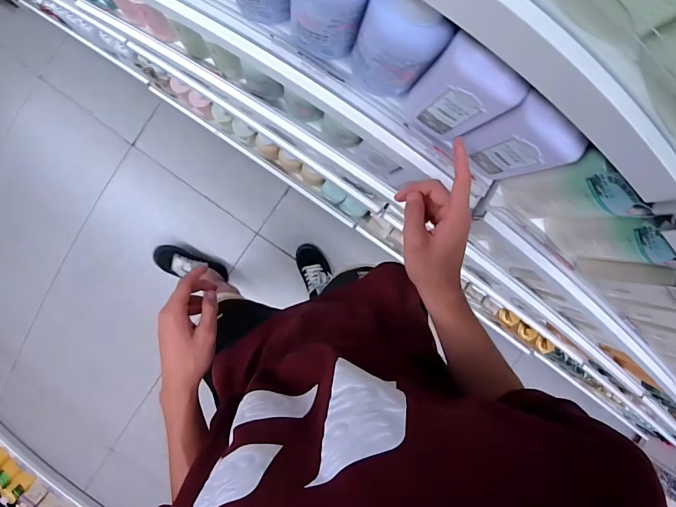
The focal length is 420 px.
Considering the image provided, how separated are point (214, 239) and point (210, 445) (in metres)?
1.121

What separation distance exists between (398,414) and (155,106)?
1.483 m

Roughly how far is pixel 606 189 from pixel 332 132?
496 millimetres

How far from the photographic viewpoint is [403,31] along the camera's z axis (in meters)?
0.307

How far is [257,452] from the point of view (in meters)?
0.295

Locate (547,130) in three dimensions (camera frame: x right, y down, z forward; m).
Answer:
(0.178, -0.098, 0.307)

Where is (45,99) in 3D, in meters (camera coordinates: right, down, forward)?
(-1.153, -0.598, 1.278)

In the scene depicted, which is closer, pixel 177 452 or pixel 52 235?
pixel 177 452

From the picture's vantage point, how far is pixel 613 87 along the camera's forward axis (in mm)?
158

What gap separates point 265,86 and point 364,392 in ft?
1.774

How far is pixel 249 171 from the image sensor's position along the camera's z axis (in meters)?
1.449

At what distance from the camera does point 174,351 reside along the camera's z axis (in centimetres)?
42.8

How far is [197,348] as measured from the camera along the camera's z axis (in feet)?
1.440

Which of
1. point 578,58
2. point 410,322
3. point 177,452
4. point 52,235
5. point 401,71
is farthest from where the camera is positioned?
point 52,235

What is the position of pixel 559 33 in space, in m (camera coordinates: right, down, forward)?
(0.106, -0.097, 0.153)

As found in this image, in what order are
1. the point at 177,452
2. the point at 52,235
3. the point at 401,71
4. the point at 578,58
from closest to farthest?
the point at 578,58
the point at 401,71
the point at 177,452
the point at 52,235

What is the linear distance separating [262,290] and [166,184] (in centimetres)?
52.4

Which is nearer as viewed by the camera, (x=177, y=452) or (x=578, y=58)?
(x=578, y=58)

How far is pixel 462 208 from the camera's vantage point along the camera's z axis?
1.300 ft

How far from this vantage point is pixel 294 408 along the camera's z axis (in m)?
0.362

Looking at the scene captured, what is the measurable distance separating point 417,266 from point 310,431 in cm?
19.0

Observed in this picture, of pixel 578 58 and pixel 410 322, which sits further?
pixel 410 322

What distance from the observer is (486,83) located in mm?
299
